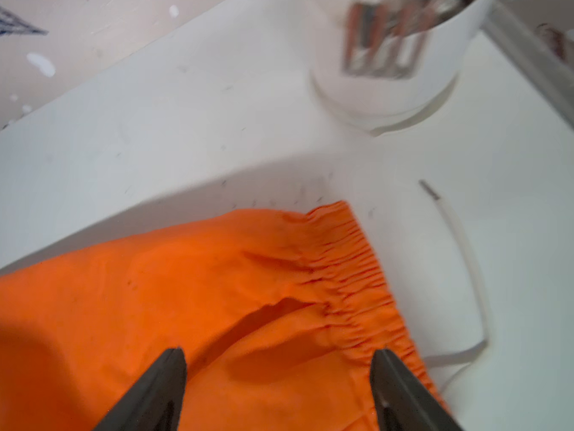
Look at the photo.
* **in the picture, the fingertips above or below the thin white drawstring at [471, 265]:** below
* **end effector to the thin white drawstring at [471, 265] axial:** 9.7 centimetres
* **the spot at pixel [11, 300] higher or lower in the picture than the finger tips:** higher
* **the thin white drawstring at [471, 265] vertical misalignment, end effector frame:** down 3.9 centimetres
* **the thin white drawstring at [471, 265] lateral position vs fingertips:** right 13.5 centimetres
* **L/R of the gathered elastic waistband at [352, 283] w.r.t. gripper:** right
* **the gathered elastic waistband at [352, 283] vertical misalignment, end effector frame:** down 3.2 centimetres
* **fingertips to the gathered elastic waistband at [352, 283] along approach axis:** 7.2 centimetres
